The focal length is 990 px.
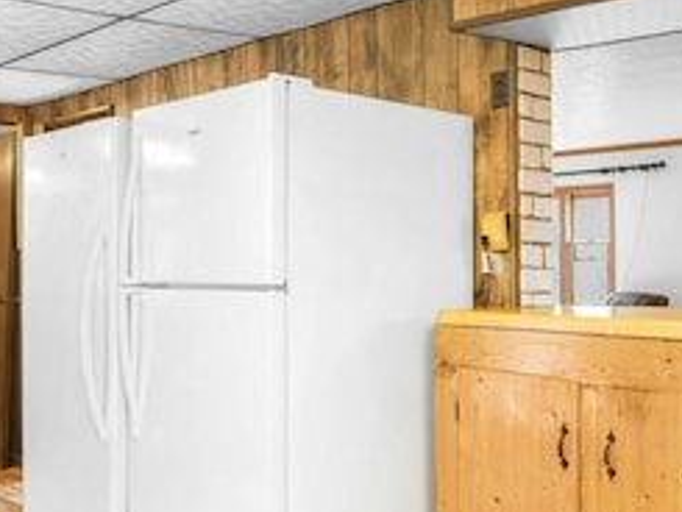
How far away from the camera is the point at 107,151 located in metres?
3.53

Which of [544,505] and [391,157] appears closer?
[544,505]

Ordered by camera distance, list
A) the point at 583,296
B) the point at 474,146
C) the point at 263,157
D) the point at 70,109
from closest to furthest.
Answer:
the point at 263,157
the point at 474,146
the point at 70,109
the point at 583,296

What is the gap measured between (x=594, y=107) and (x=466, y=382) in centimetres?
432

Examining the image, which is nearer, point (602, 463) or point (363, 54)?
point (602, 463)

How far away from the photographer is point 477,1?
10.1 ft

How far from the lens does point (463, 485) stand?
2.76 metres

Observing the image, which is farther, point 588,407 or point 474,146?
point 474,146

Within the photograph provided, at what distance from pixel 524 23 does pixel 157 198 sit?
128cm

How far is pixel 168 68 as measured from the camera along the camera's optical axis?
5204 millimetres

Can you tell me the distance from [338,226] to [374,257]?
0.55 ft

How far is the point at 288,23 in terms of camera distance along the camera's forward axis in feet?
13.8

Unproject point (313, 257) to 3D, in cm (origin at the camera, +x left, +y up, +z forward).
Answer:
(7, -1, 286)

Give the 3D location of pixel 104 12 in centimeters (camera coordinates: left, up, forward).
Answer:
(88, 92, 407)

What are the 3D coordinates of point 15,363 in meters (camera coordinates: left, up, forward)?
(1.97, -0.68, 6.39)

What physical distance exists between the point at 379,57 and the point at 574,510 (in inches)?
82.1

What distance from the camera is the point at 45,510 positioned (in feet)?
12.9

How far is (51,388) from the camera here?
3.89 m

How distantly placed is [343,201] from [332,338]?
0.40 meters

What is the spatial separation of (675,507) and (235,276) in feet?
4.55

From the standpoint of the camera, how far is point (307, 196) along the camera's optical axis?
2.86 meters

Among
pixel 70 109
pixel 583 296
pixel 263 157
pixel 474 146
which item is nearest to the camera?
pixel 263 157

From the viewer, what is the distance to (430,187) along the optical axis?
125 inches
